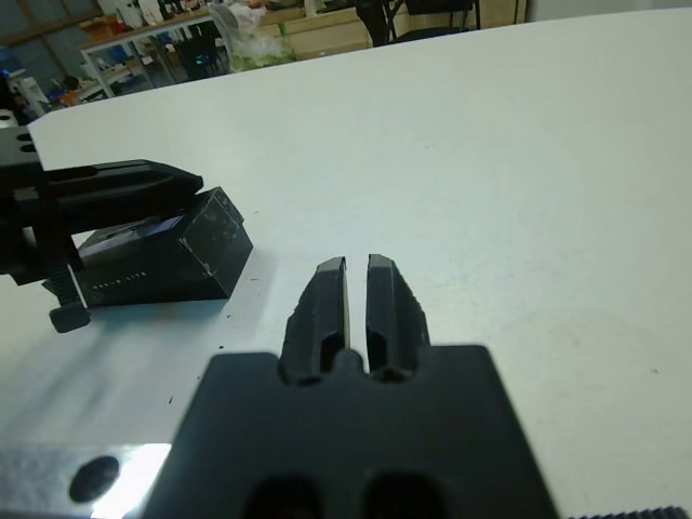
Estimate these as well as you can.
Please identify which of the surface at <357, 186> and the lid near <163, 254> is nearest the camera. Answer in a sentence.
Between the lid near <163, 254> and the surface at <357, 186>, the nearer to the camera turns out to be the lid near <163, 254>.
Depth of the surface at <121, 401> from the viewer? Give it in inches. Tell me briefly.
From the lens, the surface at <121, 401> is about 6.1in away.
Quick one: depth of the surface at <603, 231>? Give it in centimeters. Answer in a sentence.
Looking through the camera, the surface at <603, 231> is about 17.7cm away.
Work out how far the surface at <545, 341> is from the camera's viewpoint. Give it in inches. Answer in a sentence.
The estimated depth of the surface at <545, 341> from the camera is 5.5in.
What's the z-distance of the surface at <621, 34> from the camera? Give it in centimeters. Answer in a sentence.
Along the camera's viewing axis, the surface at <621, 34> is 41.3cm out.
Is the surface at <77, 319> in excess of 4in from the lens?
Yes.
